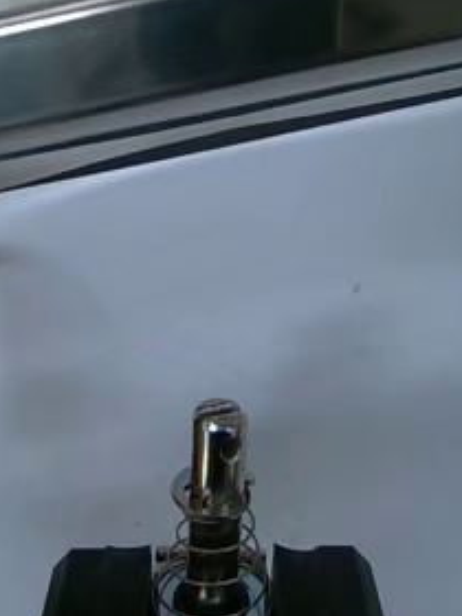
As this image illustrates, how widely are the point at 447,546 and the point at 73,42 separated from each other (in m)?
0.10

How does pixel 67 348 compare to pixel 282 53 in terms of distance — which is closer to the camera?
pixel 282 53

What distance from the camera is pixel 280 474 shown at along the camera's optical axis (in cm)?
13.8

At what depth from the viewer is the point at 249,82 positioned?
0.285ft

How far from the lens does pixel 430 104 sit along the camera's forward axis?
117 millimetres

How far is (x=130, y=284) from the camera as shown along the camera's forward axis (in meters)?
0.13

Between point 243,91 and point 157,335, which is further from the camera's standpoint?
point 157,335

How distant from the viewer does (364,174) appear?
12.1 cm

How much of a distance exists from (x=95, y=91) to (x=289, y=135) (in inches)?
1.53

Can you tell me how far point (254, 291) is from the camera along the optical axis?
0.417 ft

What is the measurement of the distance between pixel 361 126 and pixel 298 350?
35mm

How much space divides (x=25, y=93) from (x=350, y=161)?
0.05 m

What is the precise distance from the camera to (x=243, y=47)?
0.08 m

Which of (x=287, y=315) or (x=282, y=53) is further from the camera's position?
(x=287, y=315)

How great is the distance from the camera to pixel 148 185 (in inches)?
4.76

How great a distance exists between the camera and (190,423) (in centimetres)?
13.5

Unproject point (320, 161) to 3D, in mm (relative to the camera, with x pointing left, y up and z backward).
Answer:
(-12, 21, -120)

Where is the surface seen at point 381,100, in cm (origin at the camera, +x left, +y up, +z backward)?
(-2.0, 2.8, -11.5)

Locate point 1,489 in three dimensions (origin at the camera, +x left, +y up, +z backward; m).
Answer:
(0.036, -0.028, -0.139)

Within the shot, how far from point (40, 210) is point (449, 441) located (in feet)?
0.23
